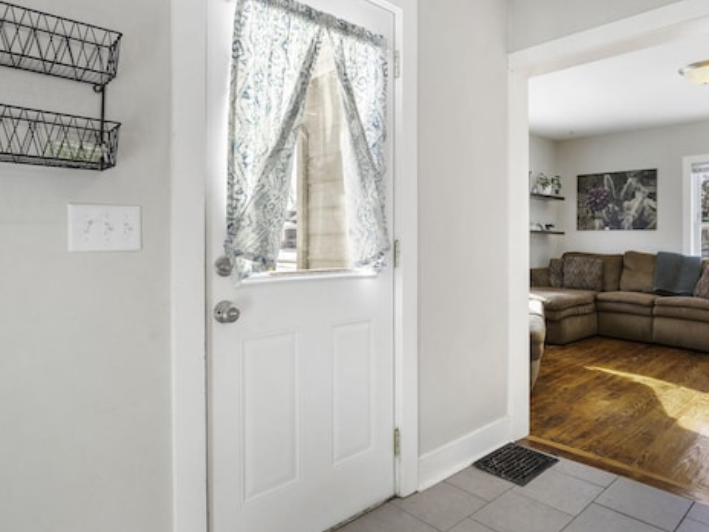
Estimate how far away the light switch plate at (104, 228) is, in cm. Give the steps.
Opposite edges: (67, 227), (141, 227)
Physical size ≈ 19.7 cm
Size in pixels = 141 − 67 = 74 px
Focal length ≈ 510 px
Distance from the camera = focal length × physical size / size in pixels = 510 × 19.7 / 74 = 135.8 cm
